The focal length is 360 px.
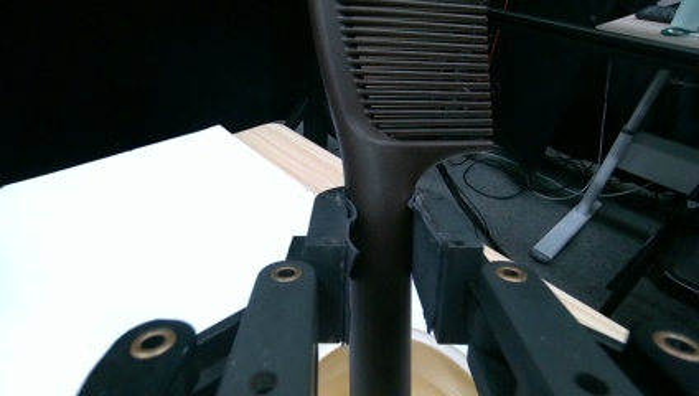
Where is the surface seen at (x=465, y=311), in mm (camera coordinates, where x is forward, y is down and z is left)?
(77, 24, -25)

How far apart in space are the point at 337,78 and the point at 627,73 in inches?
65.80

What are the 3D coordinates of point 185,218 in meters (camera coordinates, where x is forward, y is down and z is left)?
(0.354, 0.021, 0.162)

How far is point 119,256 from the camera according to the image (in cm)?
30.9

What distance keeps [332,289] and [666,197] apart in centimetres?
200.1

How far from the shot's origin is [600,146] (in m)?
1.447

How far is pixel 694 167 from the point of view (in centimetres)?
113.7

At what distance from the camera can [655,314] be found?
3.779 feet

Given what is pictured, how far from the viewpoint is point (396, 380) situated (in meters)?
0.103

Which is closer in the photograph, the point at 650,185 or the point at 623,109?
the point at 623,109

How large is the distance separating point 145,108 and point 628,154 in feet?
5.194

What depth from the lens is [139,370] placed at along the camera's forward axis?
0.052 metres

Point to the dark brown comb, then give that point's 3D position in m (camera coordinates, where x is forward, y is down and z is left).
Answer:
(388,124), at (0.095, -0.019, -0.010)

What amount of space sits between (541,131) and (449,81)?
1539mm

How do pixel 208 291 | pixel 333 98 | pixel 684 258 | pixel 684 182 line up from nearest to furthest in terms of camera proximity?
pixel 333 98 → pixel 208 291 → pixel 684 258 → pixel 684 182

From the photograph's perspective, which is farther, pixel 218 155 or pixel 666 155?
pixel 666 155

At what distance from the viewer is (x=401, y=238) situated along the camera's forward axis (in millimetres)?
96

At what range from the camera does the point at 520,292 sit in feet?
0.211
